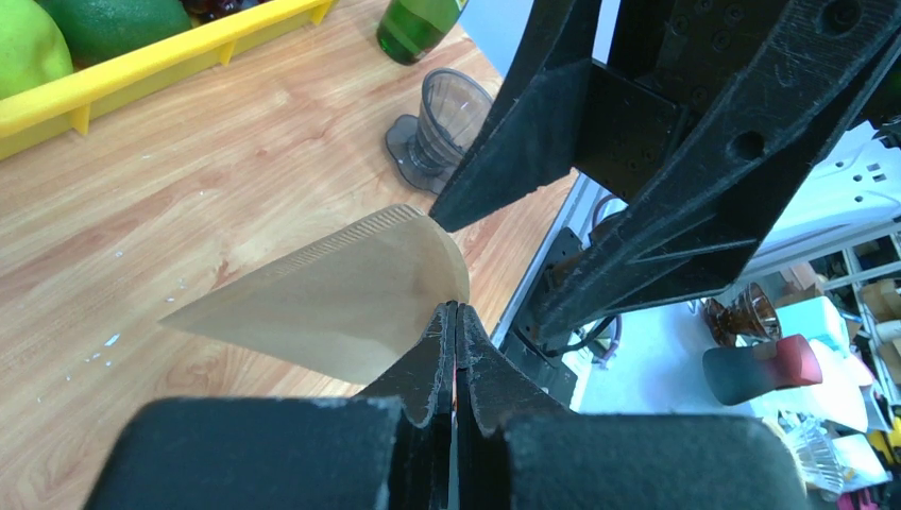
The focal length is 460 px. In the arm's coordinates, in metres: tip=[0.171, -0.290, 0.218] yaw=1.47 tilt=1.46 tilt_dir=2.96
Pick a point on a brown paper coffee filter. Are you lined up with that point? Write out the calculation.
Brown paper coffee filter: pixel (333, 307)
Going straight down, the gripper lands at: (260, 421)
Error right in the picture ≈ -0.030 m (measured in the arm's xy plane; from this camera angle, the point appears right of the landing spot)
Error up in the picture ≈ 0.003 m
Picture right, in the arm's axes = (cos(yaw), sin(yaw)) = (cos(1.47), sin(1.47)) = (0.101, 0.995)
Picture up, in the arm's axes = (-sin(yaw), cos(yaw)) = (-0.995, 0.101)
Move = error right × picture right + error up × picture up = -0.030 × (0.101, 0.995) + 0.003 × (-0.995, 0.101) = (-0.006, -0.030) m
Target = tip + move = (0.171, -0.290) + (-0.006, -0.030) = (0.165, -0.320) m
Distance to move = √((-0.006)² + (-0.030)²) = 0.031 m
Lined up (within 0.02 m)? 0.031 ≥ 0.02, so no
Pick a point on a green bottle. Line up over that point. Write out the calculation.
Green bottle: pixel (418, 23)
Going straight down, the gripper lands at: (260, 421)
Error right in the picture ≈ 0.053 m
Error up in the picture ≈ 0.405 m
Picture right, in the arm's axes = (cos(yaw), sin(yaw)) = (cos(1.47), sin(1.47)) = (0.101, 0.995)
Picture up, in the arm's axes = (-sin(yaw), cos(yaw)) = (-0.995, 0.101)
Move = error right × picture right + error up × picture up = 0.053 × (0.101, 0.995) + 0.405 × (-0.995, 0.101) = (-0.398, 0.094) m
Target = tip + move = (0.171, -0.290) + (-0.398, 0.094) = (-0.227, -0.196) m
Distance to move = √((-0.398)² + 0.094²) = 0.409 m
Lined up before moving (within 0.02 m)? 0.409 ≥ 0.02, so no
